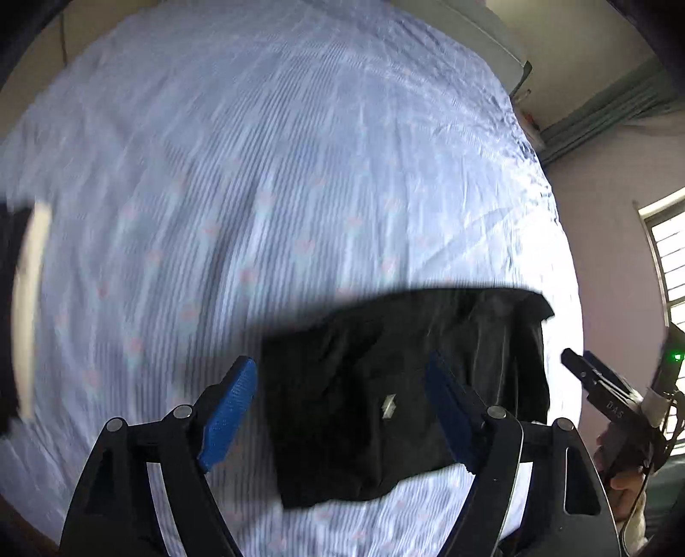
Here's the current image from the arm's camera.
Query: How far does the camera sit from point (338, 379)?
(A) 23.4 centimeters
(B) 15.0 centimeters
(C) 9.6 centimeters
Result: A
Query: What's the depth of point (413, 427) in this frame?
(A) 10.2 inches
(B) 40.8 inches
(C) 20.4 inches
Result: A
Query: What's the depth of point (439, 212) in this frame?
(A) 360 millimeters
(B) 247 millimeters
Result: A
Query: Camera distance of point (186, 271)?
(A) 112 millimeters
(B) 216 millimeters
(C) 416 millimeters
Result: B
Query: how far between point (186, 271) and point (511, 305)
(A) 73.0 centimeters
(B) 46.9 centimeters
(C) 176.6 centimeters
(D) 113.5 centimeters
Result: B
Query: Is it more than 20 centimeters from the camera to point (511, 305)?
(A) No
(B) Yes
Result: B
